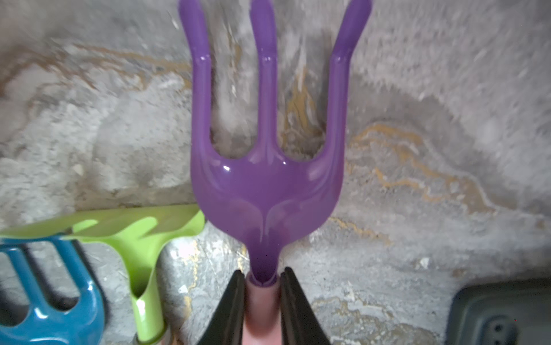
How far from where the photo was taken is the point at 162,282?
0.120m

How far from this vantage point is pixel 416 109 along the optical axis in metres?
0.097

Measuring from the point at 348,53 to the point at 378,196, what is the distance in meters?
0.071

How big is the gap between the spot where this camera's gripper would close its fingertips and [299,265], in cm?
2.9

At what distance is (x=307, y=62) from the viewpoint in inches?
3.65

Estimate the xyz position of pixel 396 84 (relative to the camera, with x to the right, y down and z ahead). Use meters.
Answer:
(0.065, -0.039, 0.094)

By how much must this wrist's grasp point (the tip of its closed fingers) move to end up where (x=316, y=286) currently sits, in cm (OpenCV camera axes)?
(3.2, 1.6, 2.3)

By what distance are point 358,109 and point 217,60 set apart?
7.3cm

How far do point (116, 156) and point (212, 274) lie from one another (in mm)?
83

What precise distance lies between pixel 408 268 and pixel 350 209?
0.170 ft

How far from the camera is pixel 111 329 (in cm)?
12.9

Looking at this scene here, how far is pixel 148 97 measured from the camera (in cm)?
9.6

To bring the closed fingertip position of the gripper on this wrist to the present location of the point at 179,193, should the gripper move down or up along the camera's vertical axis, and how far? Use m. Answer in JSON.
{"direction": "up", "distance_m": 0.038}

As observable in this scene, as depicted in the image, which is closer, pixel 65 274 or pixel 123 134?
pixel 123 134

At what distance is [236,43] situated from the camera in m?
0.091

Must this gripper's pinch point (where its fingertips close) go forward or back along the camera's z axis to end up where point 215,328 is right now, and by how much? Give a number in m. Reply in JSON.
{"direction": "back", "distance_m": 0.034}

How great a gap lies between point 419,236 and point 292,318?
0.305 feet

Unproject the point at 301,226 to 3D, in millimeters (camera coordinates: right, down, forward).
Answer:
(20, 28, 104)

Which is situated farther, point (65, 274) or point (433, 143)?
point (65, 274)

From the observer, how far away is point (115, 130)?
10.0 centimetres

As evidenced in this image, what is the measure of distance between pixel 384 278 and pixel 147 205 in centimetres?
14.6

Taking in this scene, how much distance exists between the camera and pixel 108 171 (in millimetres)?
105

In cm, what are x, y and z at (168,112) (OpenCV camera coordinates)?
(-4.9, -2.7, 9.8)

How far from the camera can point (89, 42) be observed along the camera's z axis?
91 millimetres
